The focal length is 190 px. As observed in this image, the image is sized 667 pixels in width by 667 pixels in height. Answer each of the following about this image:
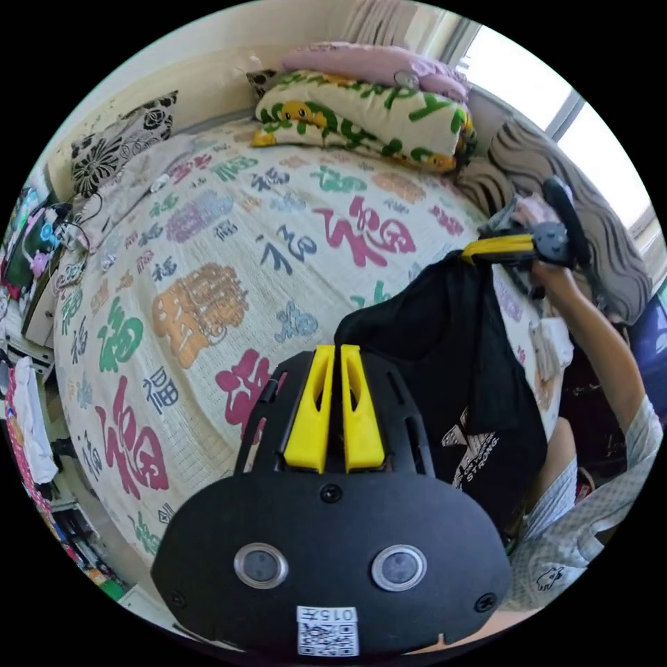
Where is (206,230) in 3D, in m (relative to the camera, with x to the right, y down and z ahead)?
(-0.276, -0.235, 0.324)

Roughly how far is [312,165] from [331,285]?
461 mm

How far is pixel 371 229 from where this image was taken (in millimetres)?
380

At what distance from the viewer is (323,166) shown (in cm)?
45.1

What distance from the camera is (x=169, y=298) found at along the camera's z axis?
269mm

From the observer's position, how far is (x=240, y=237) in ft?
1.071

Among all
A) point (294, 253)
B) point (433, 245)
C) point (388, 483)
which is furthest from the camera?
point (433, 245)

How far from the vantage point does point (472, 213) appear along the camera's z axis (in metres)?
0.543

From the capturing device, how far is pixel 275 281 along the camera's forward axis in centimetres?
30.9

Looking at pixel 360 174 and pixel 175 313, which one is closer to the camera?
pixel 175 313

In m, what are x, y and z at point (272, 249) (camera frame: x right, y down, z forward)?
(-0.116, -0.166, 0.326)

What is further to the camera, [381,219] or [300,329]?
[381,219]

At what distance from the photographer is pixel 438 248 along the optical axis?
408 mm

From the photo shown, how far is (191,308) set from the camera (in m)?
0.271

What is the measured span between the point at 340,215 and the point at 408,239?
0.534 ft

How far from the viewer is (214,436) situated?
223 mm

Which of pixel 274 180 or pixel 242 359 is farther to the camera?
pixel 274 180

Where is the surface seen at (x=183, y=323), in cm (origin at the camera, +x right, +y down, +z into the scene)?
(-24.8, -2.8, 26.1)

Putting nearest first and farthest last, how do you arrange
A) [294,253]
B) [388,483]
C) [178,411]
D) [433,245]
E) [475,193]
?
[388,483], [178,411], [294,253], [433,245], [475,193]

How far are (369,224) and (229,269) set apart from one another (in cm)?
30.3

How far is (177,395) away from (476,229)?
2.952ft

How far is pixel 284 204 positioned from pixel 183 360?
37.7cm

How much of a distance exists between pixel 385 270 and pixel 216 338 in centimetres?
31.7
